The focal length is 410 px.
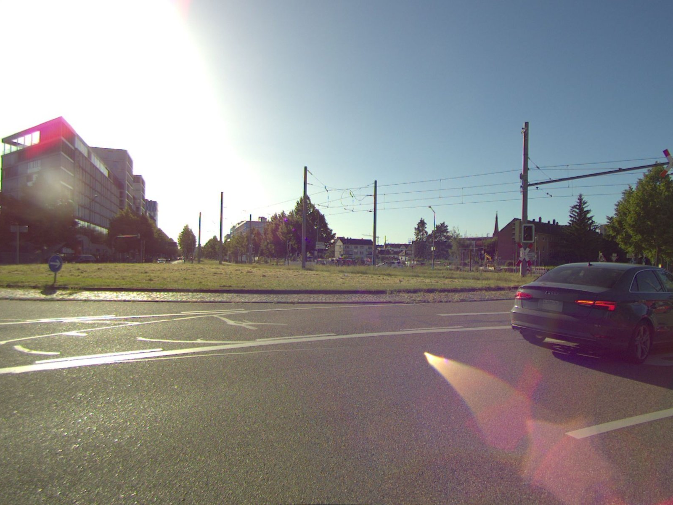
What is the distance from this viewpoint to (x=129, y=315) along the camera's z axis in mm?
8531

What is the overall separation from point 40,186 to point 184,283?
55377mm

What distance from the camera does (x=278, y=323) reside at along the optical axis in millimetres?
7930

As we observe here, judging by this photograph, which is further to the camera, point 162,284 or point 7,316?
point 162,284

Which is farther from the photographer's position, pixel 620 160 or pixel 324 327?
pixel 620 160

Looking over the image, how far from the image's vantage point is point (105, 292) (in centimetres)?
1153

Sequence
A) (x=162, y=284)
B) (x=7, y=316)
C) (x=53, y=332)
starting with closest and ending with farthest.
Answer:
(x=53, y=332) < (x=7, y=316) < (x=162, y=284)

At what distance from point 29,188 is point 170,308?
199ft

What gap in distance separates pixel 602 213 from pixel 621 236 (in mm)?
3045

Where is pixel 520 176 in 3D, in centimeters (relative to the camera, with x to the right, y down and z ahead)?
(1020, -409, 2332)

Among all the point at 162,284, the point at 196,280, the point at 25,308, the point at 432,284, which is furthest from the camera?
the point at 432,284

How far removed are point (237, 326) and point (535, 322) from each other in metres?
4.99

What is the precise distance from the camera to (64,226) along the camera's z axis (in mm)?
58739

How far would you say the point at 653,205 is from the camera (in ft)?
145

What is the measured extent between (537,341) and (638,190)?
4829 cm

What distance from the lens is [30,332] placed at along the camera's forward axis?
22.1 ft

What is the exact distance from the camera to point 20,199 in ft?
180

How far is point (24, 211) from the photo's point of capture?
177 ft

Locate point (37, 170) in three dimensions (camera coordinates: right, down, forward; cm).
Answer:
(-4188, -1104, 5715)

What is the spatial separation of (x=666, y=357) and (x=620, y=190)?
162 ft

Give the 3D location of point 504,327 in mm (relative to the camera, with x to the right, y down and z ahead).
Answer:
(2552, 1097, 6336)

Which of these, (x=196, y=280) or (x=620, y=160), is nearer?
(x=196, y=280)

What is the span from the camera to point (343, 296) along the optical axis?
1254 cm
